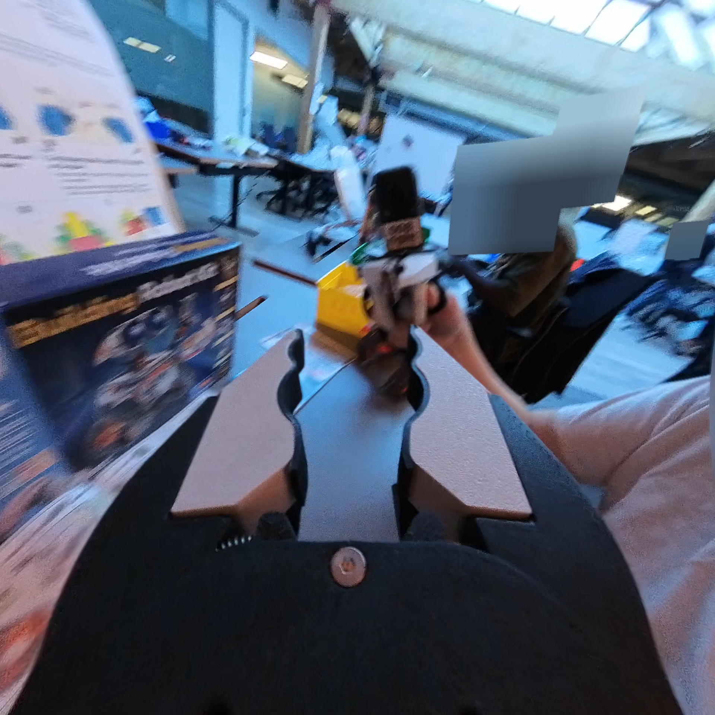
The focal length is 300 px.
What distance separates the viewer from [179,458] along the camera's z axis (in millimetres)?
73

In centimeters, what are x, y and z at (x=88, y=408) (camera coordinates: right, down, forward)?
(-25.0, 4.8, 27.9)

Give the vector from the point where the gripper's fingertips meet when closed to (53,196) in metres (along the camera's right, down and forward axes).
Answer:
(-0.303, -0.146, 0.147)

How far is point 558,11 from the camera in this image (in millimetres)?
4232

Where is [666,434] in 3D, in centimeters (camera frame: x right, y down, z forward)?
(33.1, 8.3, 32.1)

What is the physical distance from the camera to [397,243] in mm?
339

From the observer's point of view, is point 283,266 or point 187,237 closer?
point 187,237

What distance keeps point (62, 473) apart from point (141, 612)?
1.151 feet

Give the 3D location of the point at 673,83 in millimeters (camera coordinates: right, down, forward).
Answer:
(4487, -3889, 4265)

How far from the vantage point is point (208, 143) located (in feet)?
7.774

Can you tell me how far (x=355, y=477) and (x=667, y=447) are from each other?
35.5 centimetres

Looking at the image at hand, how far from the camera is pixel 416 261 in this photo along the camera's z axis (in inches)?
9.36

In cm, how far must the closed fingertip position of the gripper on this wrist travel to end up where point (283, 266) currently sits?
92.2

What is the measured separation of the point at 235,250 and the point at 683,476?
21.80 inches

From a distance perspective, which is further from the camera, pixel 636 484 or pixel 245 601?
pixel 636 484

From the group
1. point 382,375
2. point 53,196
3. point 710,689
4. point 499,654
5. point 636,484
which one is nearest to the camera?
point 499,654

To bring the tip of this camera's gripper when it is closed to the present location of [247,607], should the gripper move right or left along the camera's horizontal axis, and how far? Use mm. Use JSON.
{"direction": "left", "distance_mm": 16}

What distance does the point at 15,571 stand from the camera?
24.7 centimetres

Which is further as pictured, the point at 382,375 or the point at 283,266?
the point at 283,266

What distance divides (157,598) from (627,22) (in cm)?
725.0

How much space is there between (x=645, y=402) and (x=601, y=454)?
3.09 inches

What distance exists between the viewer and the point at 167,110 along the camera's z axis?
443.2cm

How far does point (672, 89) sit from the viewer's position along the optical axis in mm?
4299

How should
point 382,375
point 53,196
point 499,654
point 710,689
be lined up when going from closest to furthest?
point 499,654, point 710,689, point 53,196, point 382,375

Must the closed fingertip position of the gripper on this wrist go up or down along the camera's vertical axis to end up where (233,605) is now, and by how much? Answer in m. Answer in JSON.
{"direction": "down", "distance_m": 0.052}

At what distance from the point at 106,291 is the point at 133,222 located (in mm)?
198

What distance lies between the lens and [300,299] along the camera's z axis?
81.6 cm
